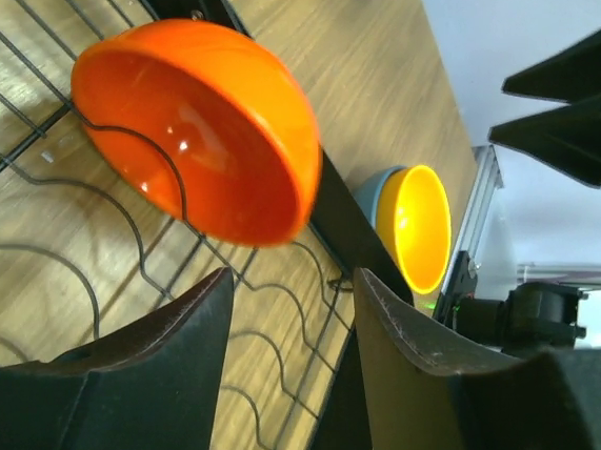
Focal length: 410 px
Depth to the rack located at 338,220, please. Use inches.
11.1 in.
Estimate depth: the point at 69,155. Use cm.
20.0 cm.
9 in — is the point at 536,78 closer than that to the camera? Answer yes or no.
No.
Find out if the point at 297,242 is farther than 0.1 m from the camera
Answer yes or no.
Yes.
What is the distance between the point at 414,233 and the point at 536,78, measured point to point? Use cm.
16.8 cm.
